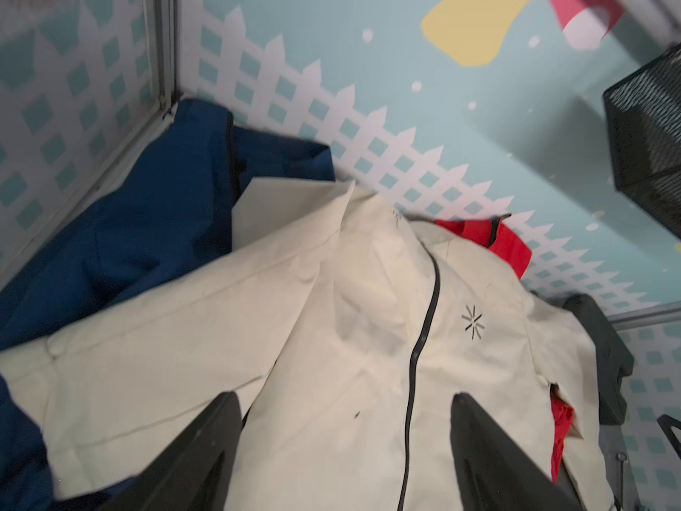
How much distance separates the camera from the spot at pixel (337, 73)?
It's roughly 41.9 cm from the lens.

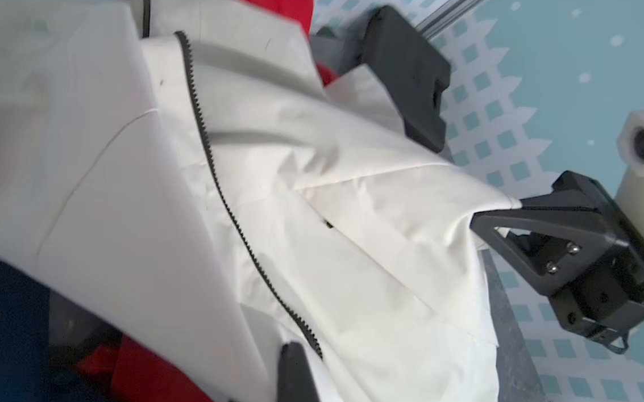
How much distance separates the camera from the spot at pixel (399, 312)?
It's roughly 31.2 cm from the lens.

